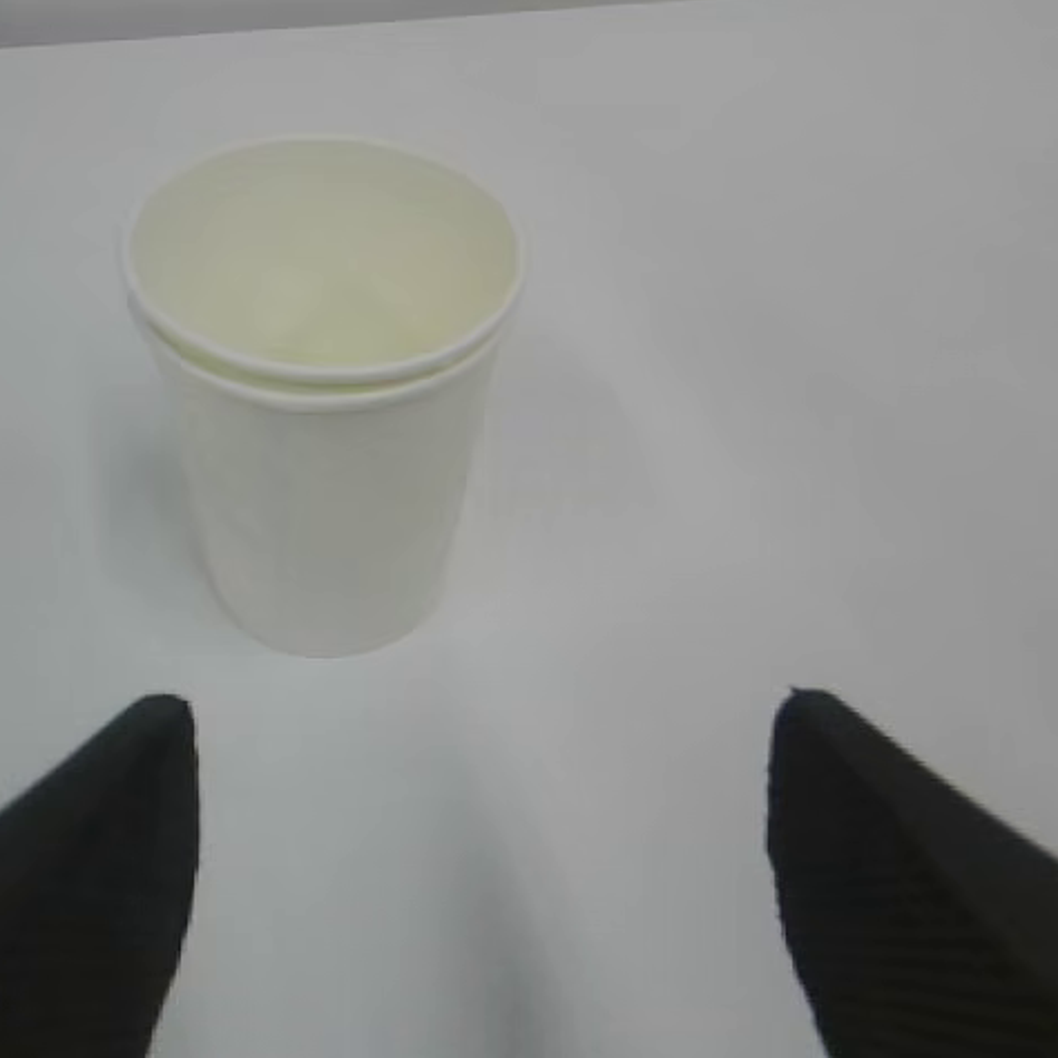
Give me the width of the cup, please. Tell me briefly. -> Side to side, the width of the cup is about 59 mm.
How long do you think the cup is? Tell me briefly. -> From one end to the other, the cup is roughly 96 mm.
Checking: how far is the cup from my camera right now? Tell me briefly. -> The distance from the camera to the cup is 218 mm.
